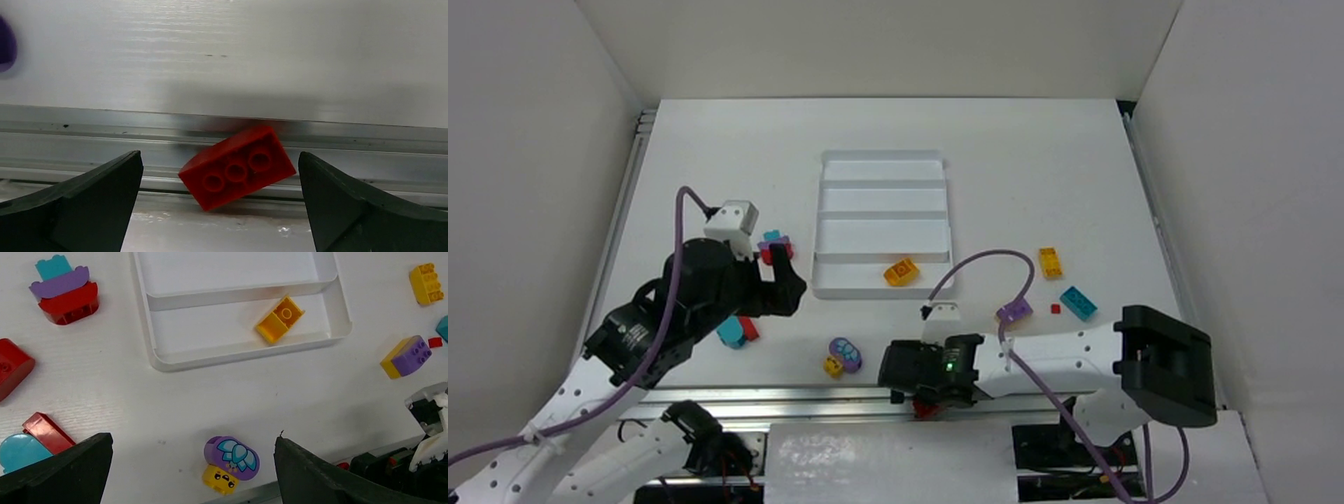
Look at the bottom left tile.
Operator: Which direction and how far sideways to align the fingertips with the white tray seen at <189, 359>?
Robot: Left: 11 millimetres
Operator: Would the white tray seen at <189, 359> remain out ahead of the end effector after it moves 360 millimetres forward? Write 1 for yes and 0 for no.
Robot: 0
